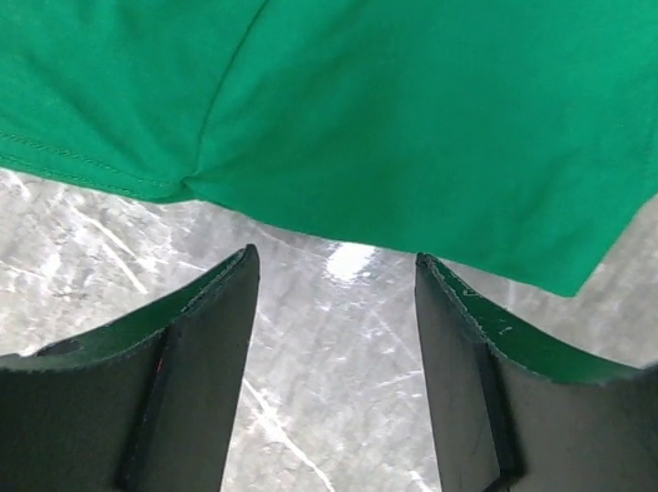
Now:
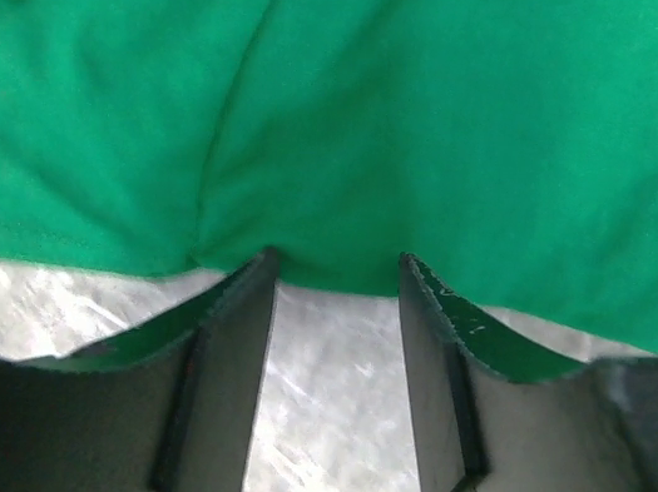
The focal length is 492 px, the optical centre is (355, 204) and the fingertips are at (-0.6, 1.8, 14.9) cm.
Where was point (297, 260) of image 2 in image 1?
[275, 201]
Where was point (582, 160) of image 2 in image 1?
[510, 139]
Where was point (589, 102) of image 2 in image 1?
[518, 91]
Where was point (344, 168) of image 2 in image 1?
[320, 125]
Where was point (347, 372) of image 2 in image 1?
[309, 306]
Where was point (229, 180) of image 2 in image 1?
[227, 126]
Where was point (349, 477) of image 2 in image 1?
[301, 406]
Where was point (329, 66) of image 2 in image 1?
[314, 41]
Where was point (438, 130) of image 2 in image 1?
[397, 101]
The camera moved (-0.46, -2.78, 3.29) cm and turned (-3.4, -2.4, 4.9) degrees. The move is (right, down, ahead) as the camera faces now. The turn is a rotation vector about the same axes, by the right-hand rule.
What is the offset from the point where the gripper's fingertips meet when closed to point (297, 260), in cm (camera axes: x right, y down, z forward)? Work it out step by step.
Match in image 1: (275, 201)
Lens distortion: small
Corrected for the turn = (275, 201) rotated by (3.4, 2.4, -4.9) degrees = (295, 178)
Parallax in y = 178 − 260 = -82 px
Pixels from centre = 178 − 204 = -26 px
Depth = (focal length × move down − pixels from centre × move ahead) / parallax = (492 × (-2.78) − (-26) × 3.29) / (-82) = (-1367.76 − (-85.54)) / (-82) = -1282.22 / (-82) = 15.6 cm
Right of the camera = (x − centre x) × depth / focal length = (297 − 355) × 15.6 / 492 = -1.8 cm
Down from the camera = (y − centre y) × depth / focal length = (260 − 204) × 15.6 / 492 = 1.8 cm
From the fingertips = (right, down, depth) − fingertips = (-1.8, 1.8, 15.6) − (-0.6, 1.8, 14.9) = (-1.2, 0.0, 0.7) cm
Is that point where the fingertips would close? yes
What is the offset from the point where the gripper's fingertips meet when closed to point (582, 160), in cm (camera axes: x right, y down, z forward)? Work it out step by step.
Match in image 1: (510, 139)
Lens distortion: small
Corrected for the turn = (510, 139) rotated by (3.4, 2.4, -4.9) degrees = (527, 94)
Parallax in y = 94 − 160 = -66 px
Pixels from centre = 94 − 204 = -110 px
Depth = (focal length × move down − pixels from centre × move ahead) / parallax = (492 × (-2.78) − (-110) × 3.29) / (-66) = (-1367.76 − (-361.9)) / (-66) = -1005.86 / (-66) = 15.2 cm
Right of the camera = (x − centre x) × depth / focal length = (582 − 355) × 15.2 / 492 = 7.0 cm
Down from the camera = (y − centre y) × depth / focal length = (160 − 204) × 15.2 / 492 = -1.4 cm
From the fingertips = (right, down, depth) − fingertips = (7.0, -1.4, 15.2) − (-0.6, 1.8, 14.9) = (7.6, -3.2, 0.3) cm
Is that point where the fingertips would close? no
